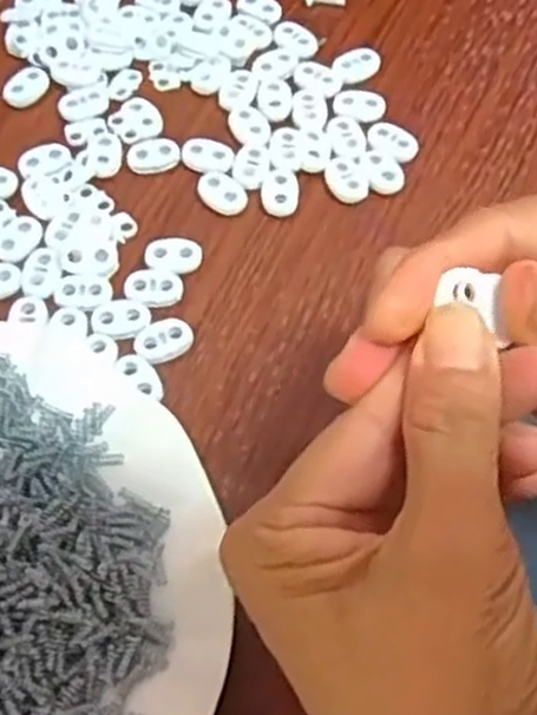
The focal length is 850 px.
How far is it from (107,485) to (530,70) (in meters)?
0.279

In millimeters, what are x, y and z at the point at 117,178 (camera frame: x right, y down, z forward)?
(-65, -76, 360)

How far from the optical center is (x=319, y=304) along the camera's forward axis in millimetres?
338

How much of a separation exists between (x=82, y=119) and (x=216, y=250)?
9.1cm

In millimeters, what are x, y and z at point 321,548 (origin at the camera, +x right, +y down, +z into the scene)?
(12, 43, 190)

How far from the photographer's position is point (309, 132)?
0.368m

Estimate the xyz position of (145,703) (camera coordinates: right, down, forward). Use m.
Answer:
(-0.036, 0.102, 0.247)

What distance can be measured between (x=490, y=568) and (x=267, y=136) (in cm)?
24.4

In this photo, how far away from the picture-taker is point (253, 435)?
0.312 metres

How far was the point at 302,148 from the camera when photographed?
1.190ft

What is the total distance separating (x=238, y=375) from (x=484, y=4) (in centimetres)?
23.8

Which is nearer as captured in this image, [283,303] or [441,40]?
[283,303]

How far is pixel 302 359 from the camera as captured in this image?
12.83 inches

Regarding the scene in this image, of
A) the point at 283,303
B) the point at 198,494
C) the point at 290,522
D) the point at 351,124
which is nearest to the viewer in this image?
the point at 290,522

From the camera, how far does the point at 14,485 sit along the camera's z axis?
0.278 meters

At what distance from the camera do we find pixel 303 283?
13.49 inches

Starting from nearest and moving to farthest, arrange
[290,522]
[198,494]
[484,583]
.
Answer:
[484,583] < [290,522] < [198,494]

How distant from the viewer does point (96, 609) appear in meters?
0.260

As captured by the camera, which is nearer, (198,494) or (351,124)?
(198,494)

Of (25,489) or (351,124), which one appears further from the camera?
(351,124)

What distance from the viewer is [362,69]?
38.9 centimetres

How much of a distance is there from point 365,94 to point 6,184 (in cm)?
16.1

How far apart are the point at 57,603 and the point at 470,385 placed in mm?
146
